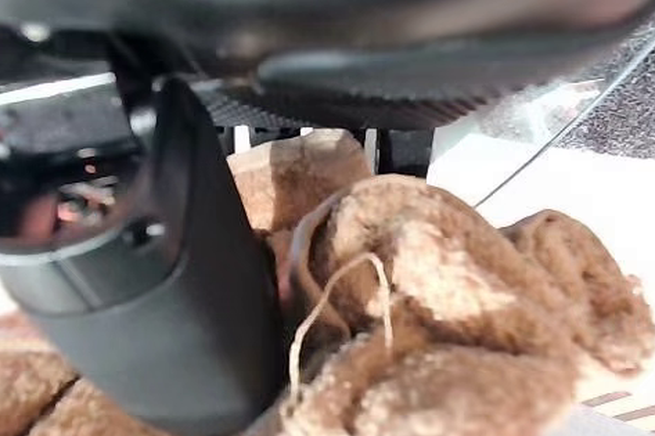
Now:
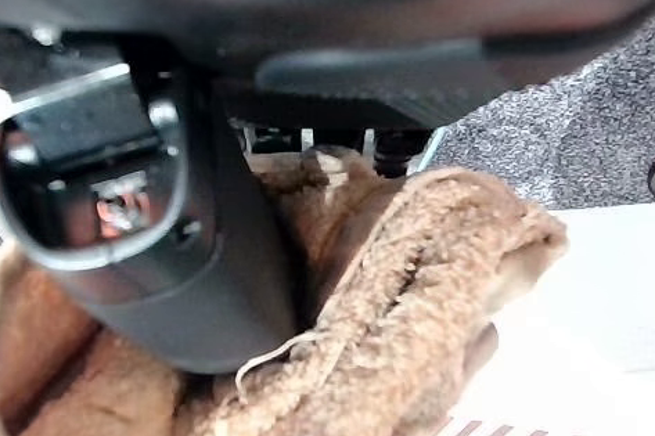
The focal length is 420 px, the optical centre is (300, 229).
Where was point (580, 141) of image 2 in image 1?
out of view
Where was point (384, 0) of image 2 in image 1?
on the gripper
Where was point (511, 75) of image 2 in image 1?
on the gripper
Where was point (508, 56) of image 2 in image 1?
on the gripper
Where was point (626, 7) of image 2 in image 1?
on the gripper
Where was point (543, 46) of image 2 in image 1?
on the gripper
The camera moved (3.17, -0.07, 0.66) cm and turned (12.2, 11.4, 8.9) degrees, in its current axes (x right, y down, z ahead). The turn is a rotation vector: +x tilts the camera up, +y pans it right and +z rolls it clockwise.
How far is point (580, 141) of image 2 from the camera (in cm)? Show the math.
Match in image 1: out of view, so can't triangulate
Depth: about 53.3 cm
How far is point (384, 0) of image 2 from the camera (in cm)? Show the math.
Match in image 1: it moves with the camera, so can't triangulate
Depth: about 4.7 cm
